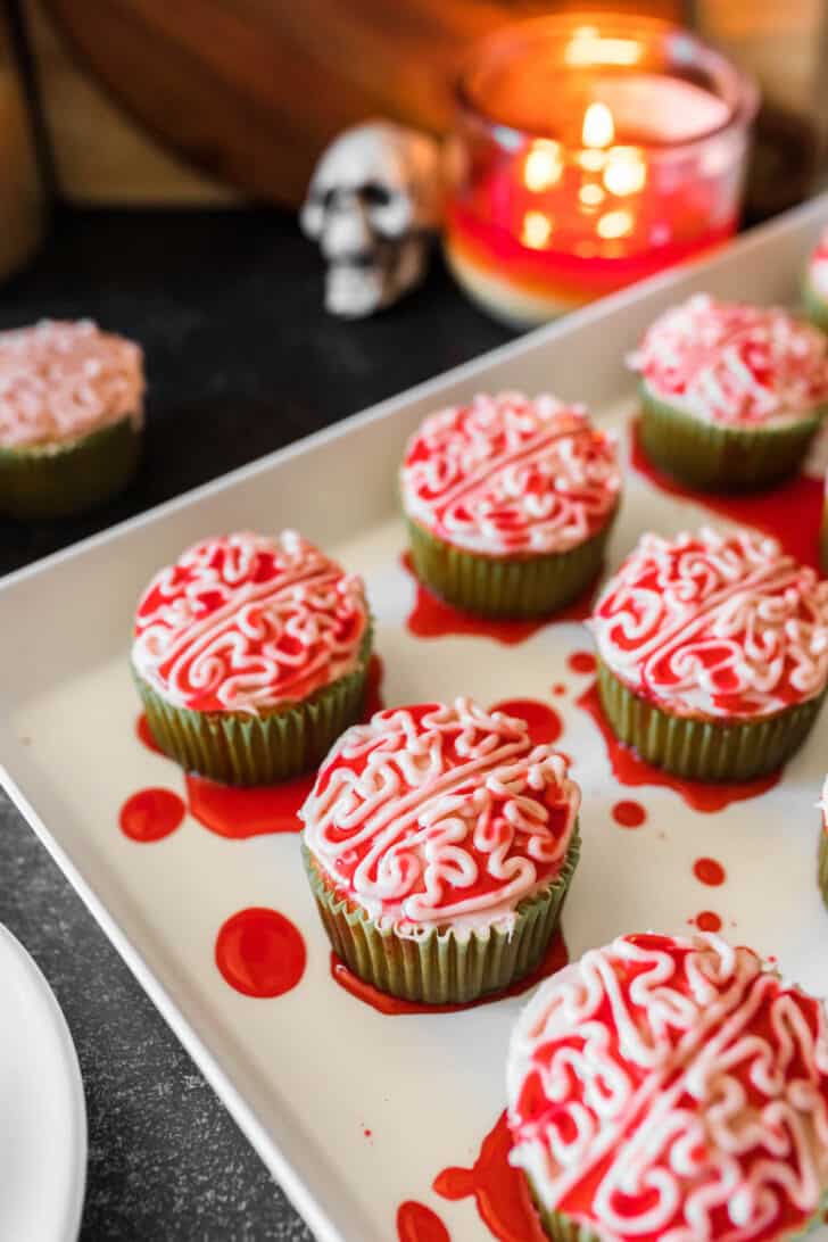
which nearer the pleated paper liner at [441, 949] or the glass candle holder: pleated paper liner
the cupcake at [441, 850] depth (from camera) (centimeters): 48.2
pixel [287, 895] vs pixel [305, 149] farther: pixel [305, 149]
the red frosting swirl at [247, 622] z-depth (centimeters): 53.7
